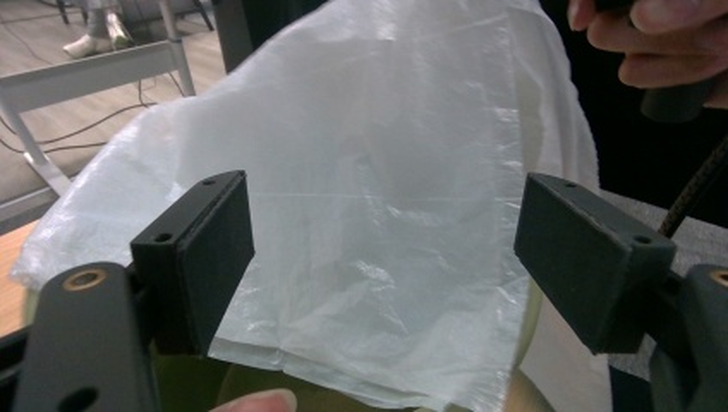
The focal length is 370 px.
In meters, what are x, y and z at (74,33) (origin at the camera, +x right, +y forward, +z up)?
(-2.442, 3.120, 1.458)

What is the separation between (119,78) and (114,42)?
1219mm

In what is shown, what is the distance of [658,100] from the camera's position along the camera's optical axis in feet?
0.576

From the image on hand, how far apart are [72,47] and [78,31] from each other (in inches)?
30.18

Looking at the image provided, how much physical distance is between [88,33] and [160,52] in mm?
1333

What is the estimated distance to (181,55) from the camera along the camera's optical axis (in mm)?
1878

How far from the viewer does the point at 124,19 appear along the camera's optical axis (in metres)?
2.723

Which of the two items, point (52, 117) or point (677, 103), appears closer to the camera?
point (677, 103)

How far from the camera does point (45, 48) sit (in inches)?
110.64

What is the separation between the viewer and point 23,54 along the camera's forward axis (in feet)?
8.907

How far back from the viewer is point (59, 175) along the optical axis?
4.997 feet

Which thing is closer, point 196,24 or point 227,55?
point 227,55

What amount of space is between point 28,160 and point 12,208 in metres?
0.340

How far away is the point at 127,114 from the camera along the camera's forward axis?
2036 millimetres

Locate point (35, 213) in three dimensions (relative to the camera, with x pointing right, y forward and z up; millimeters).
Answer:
(-1249, 1404, -29)

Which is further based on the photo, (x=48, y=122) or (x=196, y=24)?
(x=196, y=24)

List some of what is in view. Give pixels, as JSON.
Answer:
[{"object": "bag", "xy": [378, 172]}]

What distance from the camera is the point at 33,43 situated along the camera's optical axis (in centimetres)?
289.7
